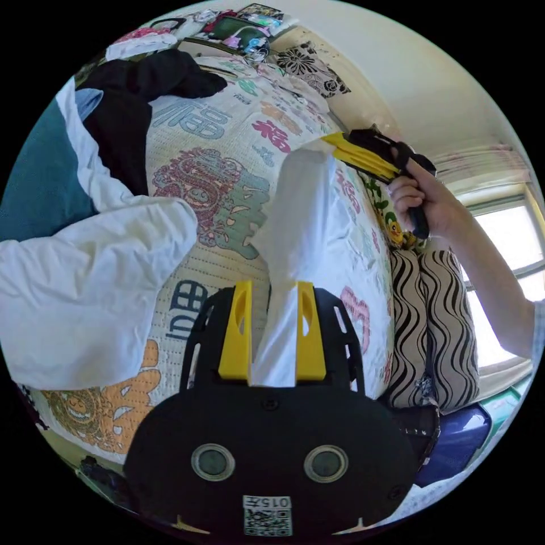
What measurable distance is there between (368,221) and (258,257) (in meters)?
0.712

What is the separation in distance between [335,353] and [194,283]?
155 millimetres

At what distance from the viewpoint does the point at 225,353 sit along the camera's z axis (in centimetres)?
6.8

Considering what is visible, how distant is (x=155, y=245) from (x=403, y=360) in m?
1.120

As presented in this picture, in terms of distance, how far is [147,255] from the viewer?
0.100 metres

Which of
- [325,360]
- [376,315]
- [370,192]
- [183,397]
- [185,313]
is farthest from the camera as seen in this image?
[370,192]

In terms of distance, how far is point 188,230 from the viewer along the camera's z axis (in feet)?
0.415

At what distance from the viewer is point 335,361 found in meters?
0.065

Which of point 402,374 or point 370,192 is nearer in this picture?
point 402,374

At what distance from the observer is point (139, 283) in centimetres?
11.0

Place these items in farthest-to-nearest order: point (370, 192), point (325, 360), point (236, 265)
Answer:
point (370, 192)
point (236, 265)
point (325, 360)

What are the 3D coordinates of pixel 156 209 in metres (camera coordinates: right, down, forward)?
(-0.106, -0.061, 0.110)

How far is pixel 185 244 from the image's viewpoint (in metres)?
0.125

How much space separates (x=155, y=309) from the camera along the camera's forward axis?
0.439ft

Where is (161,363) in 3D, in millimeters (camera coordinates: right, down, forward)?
(-121, 90, 128)

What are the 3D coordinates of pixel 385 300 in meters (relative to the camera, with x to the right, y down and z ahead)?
(0.511, 0.104, 0.640)

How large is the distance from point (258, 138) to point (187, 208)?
28.4 cm

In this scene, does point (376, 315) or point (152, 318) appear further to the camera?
point (376, 315)

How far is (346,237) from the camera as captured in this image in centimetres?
41.4

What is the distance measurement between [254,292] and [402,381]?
1.026m

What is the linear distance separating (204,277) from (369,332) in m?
0.490

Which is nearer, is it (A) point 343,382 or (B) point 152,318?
(A) point 343,382

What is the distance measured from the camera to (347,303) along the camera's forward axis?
358 millimetres
